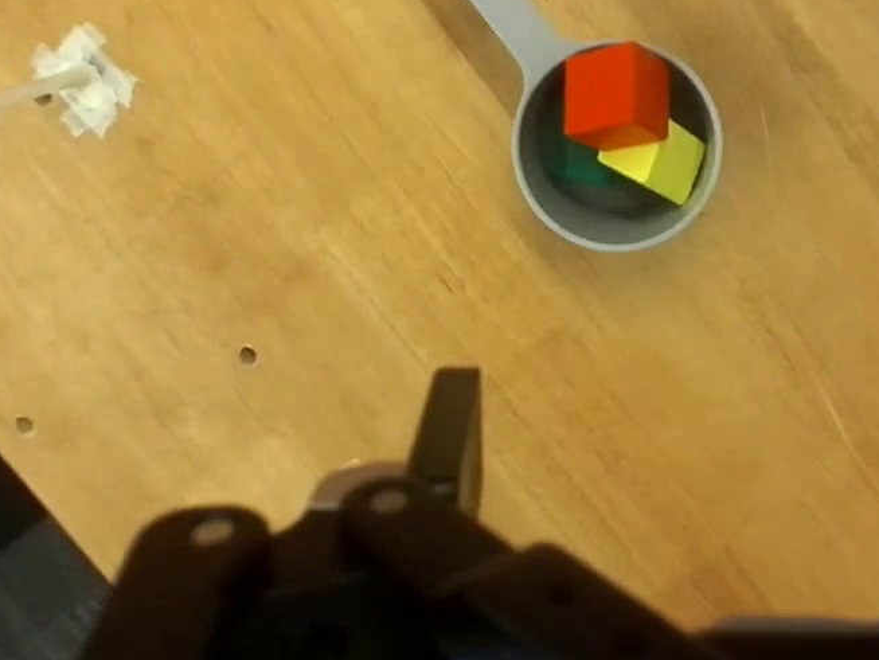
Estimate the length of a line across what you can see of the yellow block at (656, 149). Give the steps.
Physical size ≈ 2.9 cm
Endpoints: (638, 183), (672, 121)
Apparent size = sqrt((672 - 638)^2 + (183 - 121)^2) = 71 px
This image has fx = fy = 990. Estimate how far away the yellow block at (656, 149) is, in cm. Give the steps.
Distance from the camera = focal length * physical size / apparent size = 990 * 2.9 / 71 = 40.4 cm
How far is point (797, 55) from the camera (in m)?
0.45
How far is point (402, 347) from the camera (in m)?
0.50
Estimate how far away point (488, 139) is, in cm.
46.6
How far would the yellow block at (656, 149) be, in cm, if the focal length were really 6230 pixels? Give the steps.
Distance from the camera = focal length * physical size / apparent size = 6230 * 2.9 / 71 = 254.5 cm
